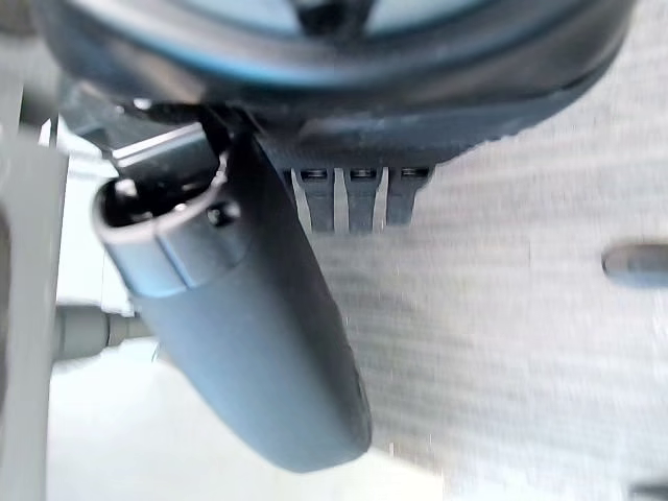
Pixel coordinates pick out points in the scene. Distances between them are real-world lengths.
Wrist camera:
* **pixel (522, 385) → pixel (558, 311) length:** 143 millimetres
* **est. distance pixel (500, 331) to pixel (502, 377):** 81 millimetres
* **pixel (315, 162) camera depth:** 84 millimetres
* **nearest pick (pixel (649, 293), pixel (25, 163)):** pixel (25, 163)
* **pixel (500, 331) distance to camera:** 576 millimetres
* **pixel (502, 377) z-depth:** 570 millimetres
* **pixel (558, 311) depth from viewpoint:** 526 millimetres
